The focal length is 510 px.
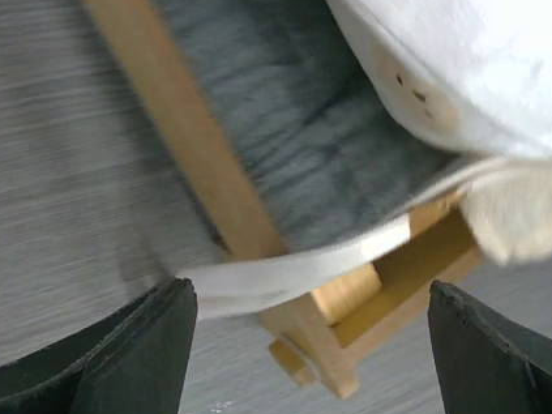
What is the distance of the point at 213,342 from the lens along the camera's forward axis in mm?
295

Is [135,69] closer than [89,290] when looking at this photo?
Yes

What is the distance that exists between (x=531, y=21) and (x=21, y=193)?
9.09 inches

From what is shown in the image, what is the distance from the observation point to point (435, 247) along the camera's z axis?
24.4 centimetres

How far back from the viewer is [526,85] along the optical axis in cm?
13.9

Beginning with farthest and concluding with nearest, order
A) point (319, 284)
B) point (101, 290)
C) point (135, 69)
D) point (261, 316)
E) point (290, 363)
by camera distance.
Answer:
point (261, 316) → point (101, 290) → point (290, 363) → point (135, 69) → point (319, 284)

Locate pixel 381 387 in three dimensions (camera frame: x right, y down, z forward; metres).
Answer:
(0.072, 0.122, 0.338)

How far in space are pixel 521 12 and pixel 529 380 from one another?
9.9cm

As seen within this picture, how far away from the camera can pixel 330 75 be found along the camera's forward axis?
22.2 centimetres

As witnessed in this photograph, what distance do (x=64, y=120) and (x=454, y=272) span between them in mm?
200

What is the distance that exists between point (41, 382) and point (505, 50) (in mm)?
131

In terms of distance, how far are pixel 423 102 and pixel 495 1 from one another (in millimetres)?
38

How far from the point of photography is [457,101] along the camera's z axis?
5.79 inches

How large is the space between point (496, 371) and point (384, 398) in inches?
10.71

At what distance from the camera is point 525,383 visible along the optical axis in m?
0.077

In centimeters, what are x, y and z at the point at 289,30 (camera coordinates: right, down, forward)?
(0.6, -7.2, 21.1)

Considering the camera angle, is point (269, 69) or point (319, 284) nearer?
point (319, 284)

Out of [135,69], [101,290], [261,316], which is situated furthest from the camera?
[261,316]

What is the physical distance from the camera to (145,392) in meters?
0.108

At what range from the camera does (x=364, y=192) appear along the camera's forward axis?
237mm

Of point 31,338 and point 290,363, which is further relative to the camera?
point 31,338

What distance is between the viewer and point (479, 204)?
0.683 feet

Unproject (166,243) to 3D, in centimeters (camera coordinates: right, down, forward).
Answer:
(-5.8, 2.0, 28.2)
